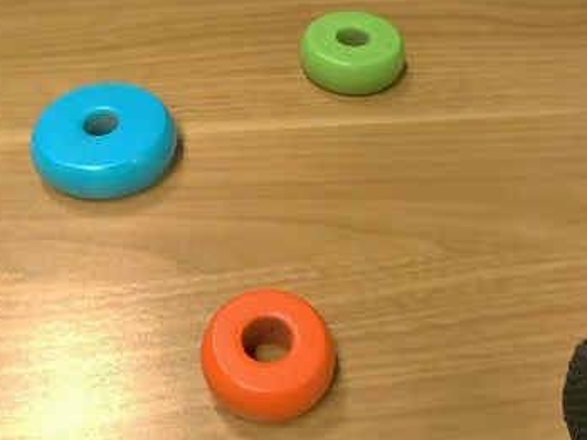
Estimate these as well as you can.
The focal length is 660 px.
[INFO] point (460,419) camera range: 8.7 inches
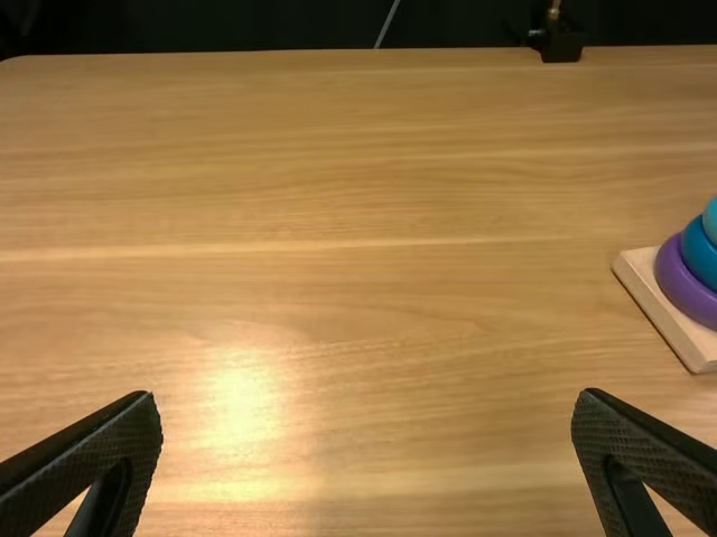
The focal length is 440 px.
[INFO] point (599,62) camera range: 21.0 inches
